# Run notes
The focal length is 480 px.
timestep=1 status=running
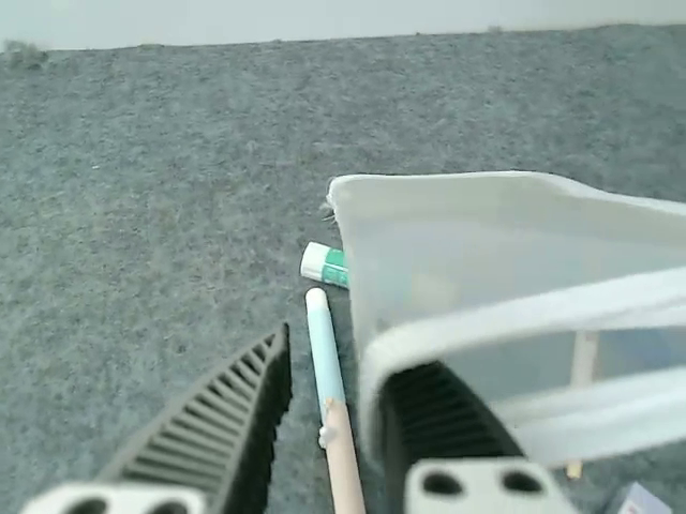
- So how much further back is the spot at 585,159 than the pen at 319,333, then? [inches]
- 3.1 in.
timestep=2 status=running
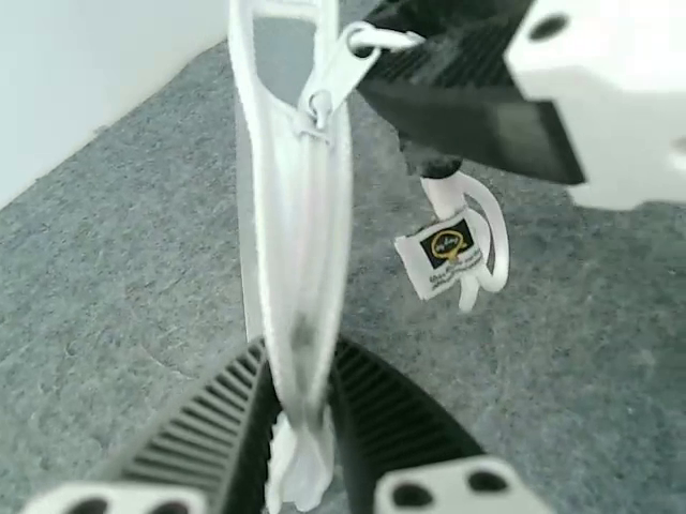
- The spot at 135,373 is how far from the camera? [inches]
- 11.5 in.
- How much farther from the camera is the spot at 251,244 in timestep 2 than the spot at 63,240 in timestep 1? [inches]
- 1.9 in.
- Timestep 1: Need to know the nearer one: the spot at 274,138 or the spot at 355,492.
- The spot at 355,492.
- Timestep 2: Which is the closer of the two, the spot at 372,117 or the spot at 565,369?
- The spot at 565,369.
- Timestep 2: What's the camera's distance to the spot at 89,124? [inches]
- 16.6 in.
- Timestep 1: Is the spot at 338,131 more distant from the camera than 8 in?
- Yes.
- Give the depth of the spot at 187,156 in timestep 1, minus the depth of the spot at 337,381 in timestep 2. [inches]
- 8.1 in.
